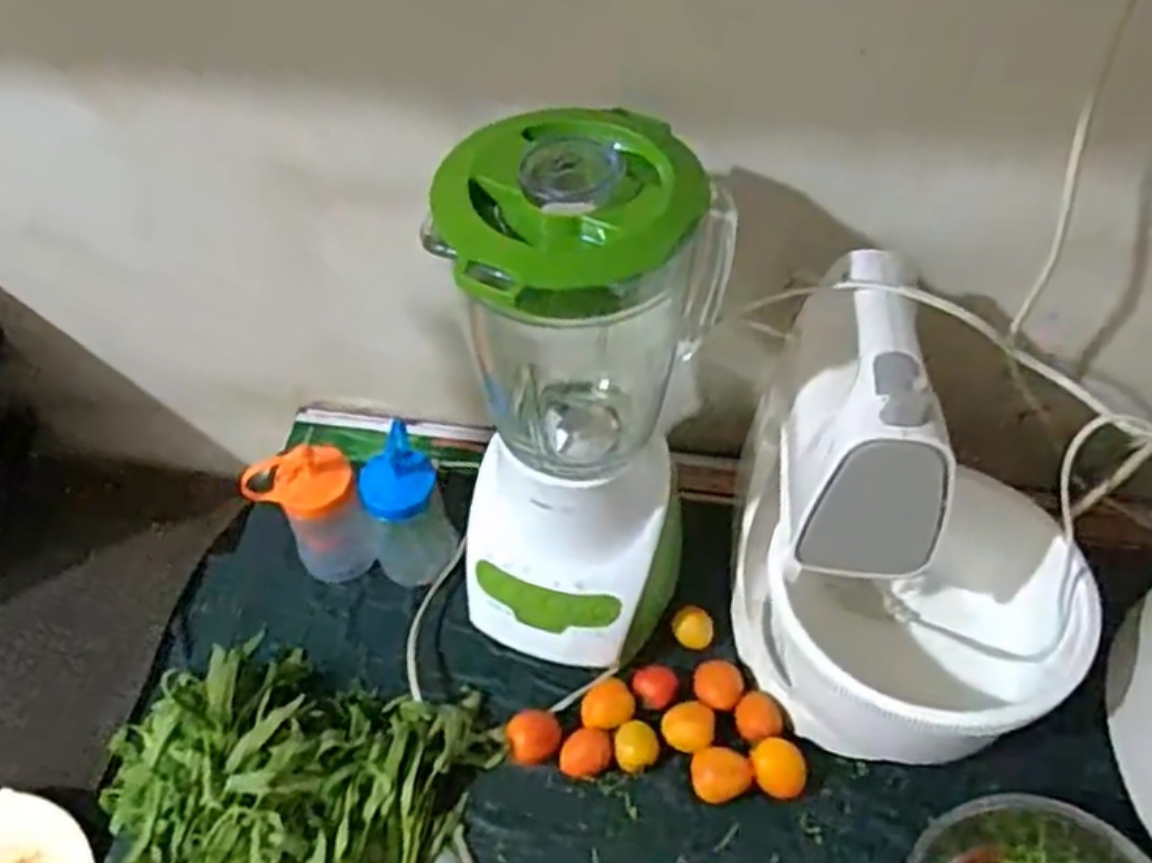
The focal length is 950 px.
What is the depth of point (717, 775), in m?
0.675
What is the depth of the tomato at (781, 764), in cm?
69.1
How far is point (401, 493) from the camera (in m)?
0.744
